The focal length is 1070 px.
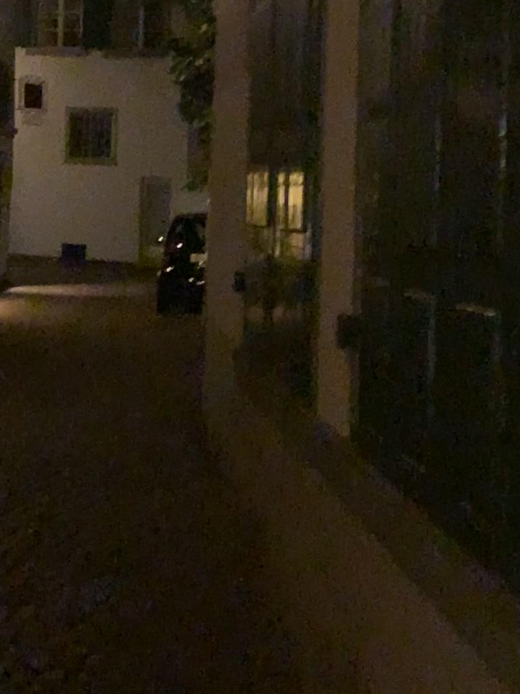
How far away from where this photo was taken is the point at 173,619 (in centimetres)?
399

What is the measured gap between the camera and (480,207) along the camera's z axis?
2.06 meters

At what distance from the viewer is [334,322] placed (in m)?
3.19

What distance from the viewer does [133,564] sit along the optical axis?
457cm

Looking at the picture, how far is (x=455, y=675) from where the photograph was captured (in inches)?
85.1

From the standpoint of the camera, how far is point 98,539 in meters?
4.87

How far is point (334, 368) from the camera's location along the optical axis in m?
3.19

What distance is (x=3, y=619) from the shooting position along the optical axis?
396 cm

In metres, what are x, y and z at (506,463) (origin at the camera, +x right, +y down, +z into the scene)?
(0.44, 0.21, 1.94)

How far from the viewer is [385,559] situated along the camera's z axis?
2.62 m
